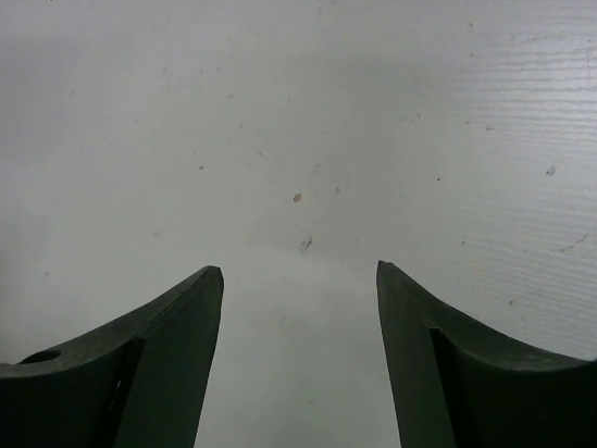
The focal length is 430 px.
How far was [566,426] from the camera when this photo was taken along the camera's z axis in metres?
0.043

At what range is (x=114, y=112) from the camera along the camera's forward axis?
30.5 cm

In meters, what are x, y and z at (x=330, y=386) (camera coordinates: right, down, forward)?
(0.017, 0.089, 0.236)

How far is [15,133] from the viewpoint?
35.0cm

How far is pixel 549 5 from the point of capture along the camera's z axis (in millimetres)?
192

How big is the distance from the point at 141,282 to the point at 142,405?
0.729 feet

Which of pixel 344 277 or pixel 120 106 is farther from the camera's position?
pixel 120 106

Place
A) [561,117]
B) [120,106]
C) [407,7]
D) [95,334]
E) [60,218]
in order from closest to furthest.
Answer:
[95,334]
[561,117]
[407,7]
[120,106]
[60,218]

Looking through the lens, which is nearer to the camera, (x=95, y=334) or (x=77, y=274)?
(x=95, y=334)

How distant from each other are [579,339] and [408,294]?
0.129 m

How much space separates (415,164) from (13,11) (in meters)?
0.352

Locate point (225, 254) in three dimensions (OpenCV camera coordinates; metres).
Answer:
(-0.044, 0.019, 0.265)

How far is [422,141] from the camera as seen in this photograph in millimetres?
216

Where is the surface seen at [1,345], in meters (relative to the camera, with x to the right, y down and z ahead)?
(-0.240, 0.098, 0.355)

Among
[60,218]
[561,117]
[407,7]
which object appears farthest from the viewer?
[60,218]

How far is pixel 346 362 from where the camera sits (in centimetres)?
23.2

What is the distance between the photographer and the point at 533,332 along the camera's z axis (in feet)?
0.638

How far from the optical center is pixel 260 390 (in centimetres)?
25.4

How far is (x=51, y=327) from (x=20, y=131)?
158mm

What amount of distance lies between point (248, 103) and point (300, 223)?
8.0 cm

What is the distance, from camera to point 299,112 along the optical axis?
0.245m

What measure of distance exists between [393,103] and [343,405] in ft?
0.536
